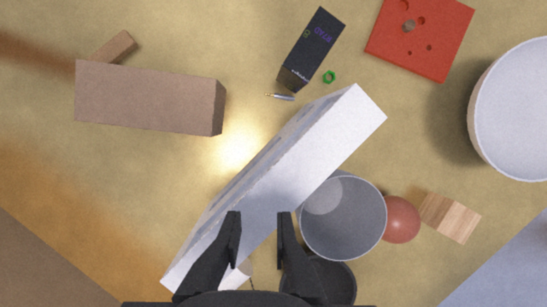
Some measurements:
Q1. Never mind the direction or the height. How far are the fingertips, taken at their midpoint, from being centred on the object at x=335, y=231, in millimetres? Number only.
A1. 100

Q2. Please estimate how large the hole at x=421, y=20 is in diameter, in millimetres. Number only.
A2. 12

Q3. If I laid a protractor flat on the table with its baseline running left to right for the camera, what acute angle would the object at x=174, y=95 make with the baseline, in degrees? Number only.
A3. 7

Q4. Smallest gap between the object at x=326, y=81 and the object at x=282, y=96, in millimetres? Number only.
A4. 46

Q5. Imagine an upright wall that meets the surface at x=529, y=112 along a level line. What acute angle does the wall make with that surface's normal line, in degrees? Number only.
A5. 2

